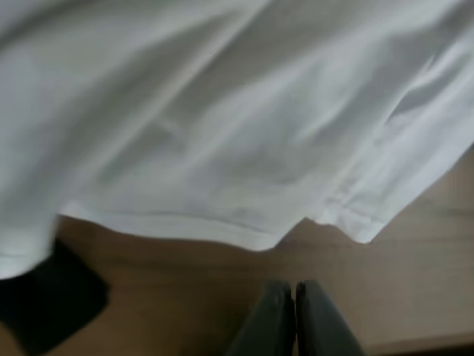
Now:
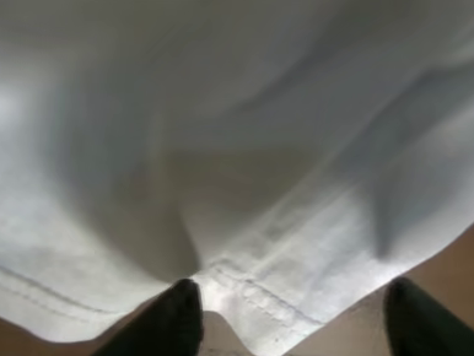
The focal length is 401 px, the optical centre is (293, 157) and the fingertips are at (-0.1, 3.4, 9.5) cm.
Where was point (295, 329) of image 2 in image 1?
[374, 226]
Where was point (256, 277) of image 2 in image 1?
[348, 204]
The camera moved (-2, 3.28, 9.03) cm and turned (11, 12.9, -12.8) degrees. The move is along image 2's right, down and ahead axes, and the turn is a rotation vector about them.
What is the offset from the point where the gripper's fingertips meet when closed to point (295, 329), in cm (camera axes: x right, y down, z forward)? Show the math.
Same point in image 1: (374, 226)
Lens distortion: small
With the camera's turn undone = (374, 226) rotated by (-11, -12.9, 12.8) degrees = (258, 314)
Parallax in x = 258 - 295 = -37 px
Pixels from centre = 258 - 293 = -35 px
Depth = (focal length * move right - pixels from centre * move ahead) / parallax = (401 * (-2) - (-35) * 9.03) / (-37) = (-802 - (-316.05)) / (-37) = -485.95 / (-37) = 13.1 cm
Right of the camera = (x - centre x) * depth / focal length = (295 - 293) * 13.1 / 401 = 0.1 cm
Down from the camera = (y - centre y) * depth / focal length = (329 - 157) * 13.1 / 401 = 5.6 cm
Offset = (right, down, depth) - fingertips = (0.1, 5.6, 13.1) - (-0.1, 3.4, 9.5) = (0.2, 2.2, 3.6) cm
Would closing now pinch that exact spot? no
